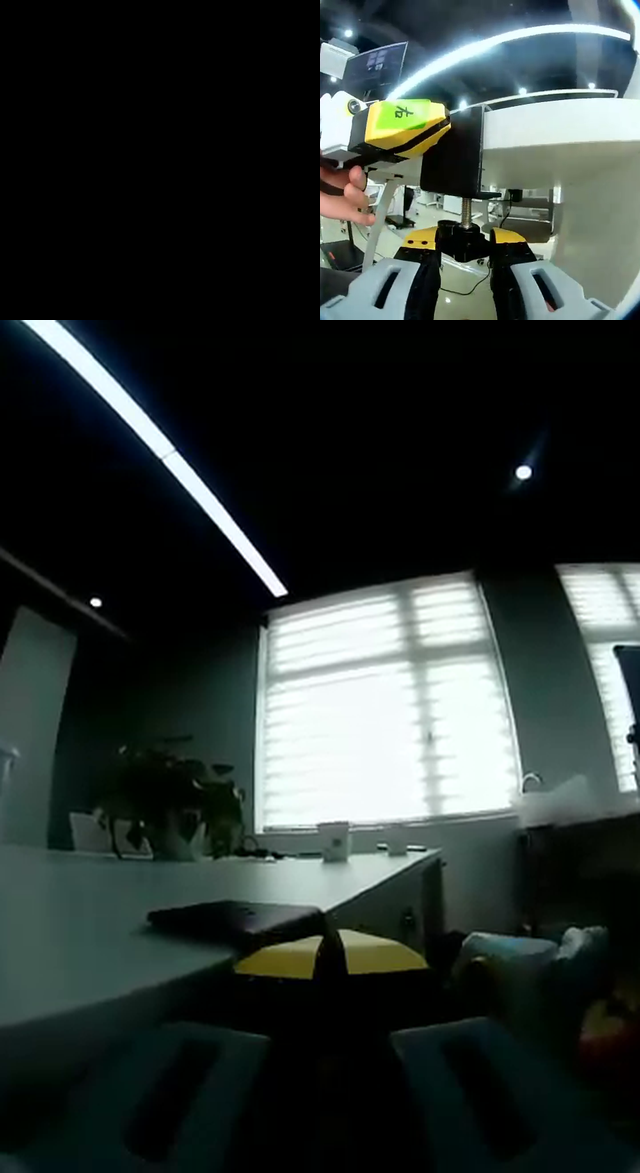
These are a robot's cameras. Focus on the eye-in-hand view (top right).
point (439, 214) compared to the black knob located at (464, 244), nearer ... the black knob located at (464, 244)
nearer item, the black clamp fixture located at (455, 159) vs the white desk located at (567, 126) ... the white desk
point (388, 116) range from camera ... 63 mm
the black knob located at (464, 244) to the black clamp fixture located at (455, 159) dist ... 59 mm
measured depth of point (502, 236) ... 85 mm
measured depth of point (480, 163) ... 73 mm
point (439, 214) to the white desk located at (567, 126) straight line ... 2889 mm
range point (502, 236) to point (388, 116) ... 103 mm
